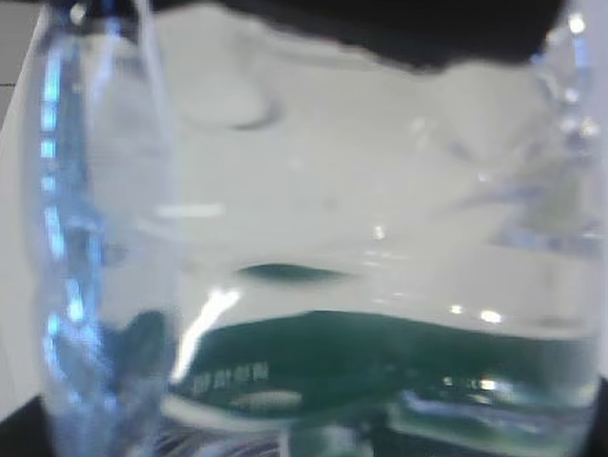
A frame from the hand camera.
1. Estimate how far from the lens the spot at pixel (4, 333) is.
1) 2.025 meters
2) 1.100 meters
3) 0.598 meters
2
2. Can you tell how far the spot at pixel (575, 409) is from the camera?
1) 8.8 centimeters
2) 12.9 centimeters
1
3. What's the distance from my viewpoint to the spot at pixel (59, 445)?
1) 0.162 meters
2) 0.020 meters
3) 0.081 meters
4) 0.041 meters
3
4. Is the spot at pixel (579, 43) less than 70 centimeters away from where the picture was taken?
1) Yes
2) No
1
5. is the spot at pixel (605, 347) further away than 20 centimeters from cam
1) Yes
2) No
1
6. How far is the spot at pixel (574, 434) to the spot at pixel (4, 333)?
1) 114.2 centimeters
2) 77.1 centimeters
1
